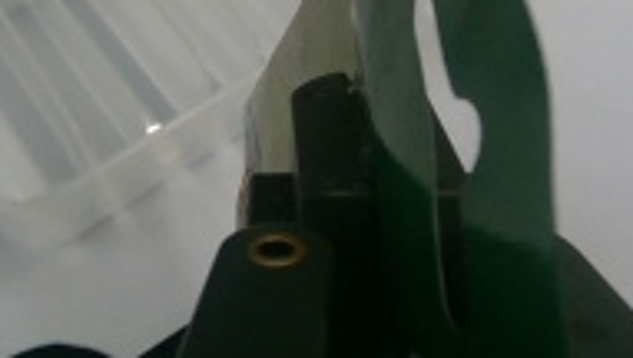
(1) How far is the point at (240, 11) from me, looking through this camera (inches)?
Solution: 13.6 in
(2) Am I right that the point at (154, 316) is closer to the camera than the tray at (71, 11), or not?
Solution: yes
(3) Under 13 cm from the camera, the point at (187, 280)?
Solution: no
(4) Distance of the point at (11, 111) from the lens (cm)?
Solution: 31.2 cm
